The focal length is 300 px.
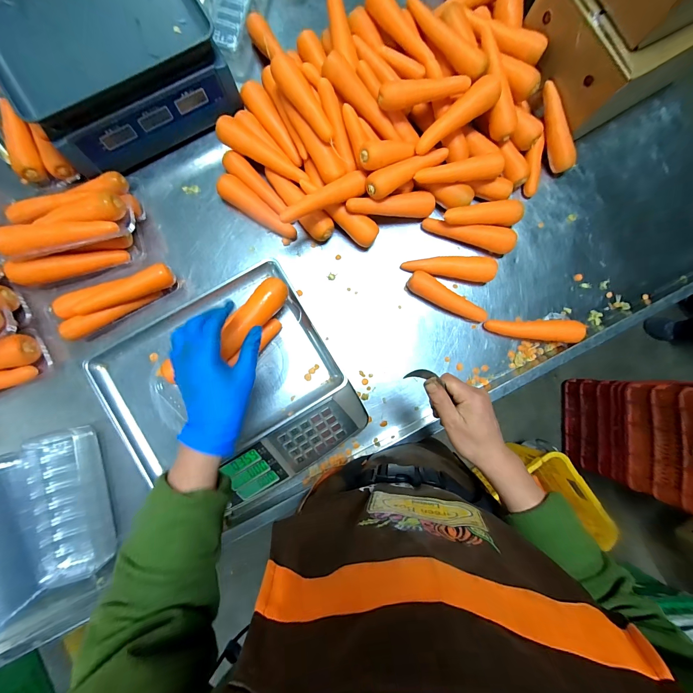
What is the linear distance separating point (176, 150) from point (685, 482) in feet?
5.568

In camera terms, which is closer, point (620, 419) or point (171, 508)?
point (171, 508)

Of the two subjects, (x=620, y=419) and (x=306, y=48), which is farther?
(x=620, y=419)

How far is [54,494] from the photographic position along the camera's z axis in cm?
51.9

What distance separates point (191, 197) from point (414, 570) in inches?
27.83

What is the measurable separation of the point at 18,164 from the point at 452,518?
88.0cm

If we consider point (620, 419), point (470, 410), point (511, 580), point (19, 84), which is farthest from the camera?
point (620, 419)

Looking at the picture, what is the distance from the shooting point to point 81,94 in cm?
47.9

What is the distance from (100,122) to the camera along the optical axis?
509 millimetres

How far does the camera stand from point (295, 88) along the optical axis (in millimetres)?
522

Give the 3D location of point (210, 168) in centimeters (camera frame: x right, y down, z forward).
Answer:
(-28.0, -36.9, 61.6)

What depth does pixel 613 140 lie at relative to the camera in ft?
2.317

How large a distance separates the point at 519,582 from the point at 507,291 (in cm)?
54.7

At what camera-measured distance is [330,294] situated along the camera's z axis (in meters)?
0.608

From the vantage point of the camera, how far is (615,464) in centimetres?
117.9

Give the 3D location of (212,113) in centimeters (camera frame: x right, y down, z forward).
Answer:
(-25.9, -45.0, 57.7)

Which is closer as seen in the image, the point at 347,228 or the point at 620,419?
the point at 347,228

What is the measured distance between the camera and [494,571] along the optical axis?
0.236 meters

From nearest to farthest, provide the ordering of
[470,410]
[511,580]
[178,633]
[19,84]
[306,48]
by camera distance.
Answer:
[511,580] → [178,633] → [470,410] → [19,84] → [306,48]

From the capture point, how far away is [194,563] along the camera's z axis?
303 millimetres

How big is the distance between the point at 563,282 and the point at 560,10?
1.574ft

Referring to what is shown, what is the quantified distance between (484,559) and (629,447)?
1.322 m

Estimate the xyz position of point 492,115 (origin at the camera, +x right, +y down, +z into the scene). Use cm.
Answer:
(28.3, -44.8, 57.8)
